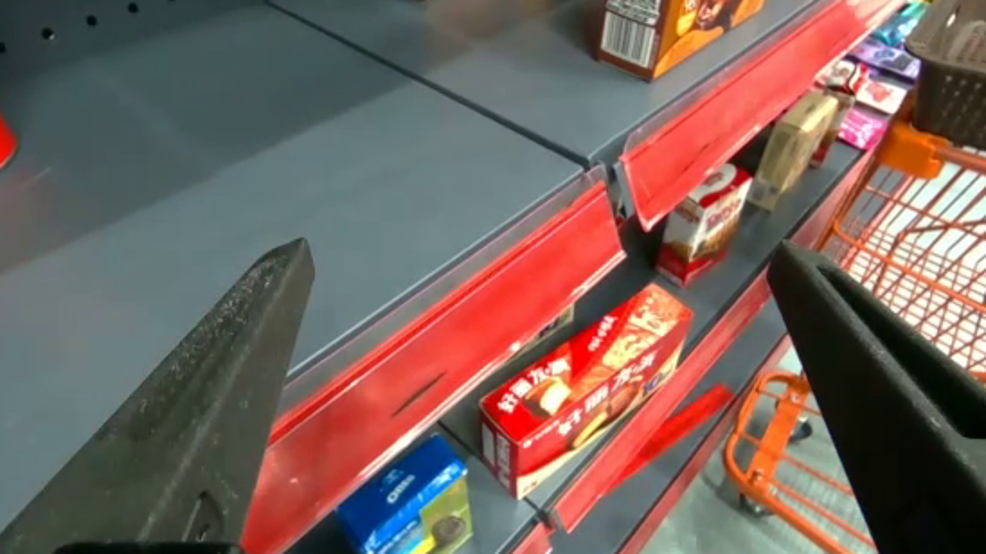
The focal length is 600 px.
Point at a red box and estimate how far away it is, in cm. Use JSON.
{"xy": [560, 403], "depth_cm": 55.2}
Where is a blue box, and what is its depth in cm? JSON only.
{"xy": [405, 517], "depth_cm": 45.8}
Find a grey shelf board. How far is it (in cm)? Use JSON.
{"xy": [492, 42], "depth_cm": 34.6}
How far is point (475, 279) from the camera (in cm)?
23.0
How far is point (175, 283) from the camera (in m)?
0.22
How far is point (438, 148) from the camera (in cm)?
27.8
